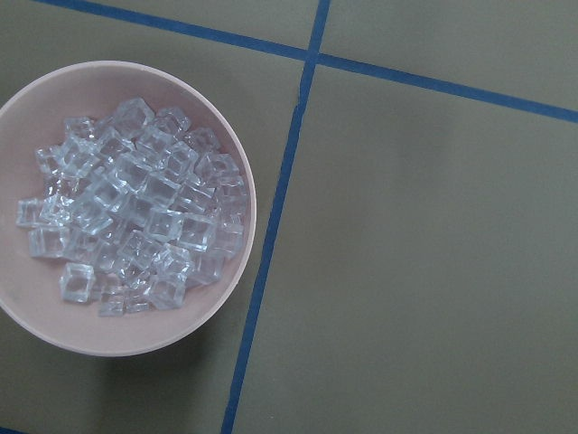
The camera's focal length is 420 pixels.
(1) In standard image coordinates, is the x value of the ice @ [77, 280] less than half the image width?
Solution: Yes.
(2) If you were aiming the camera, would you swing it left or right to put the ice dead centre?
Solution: Left.
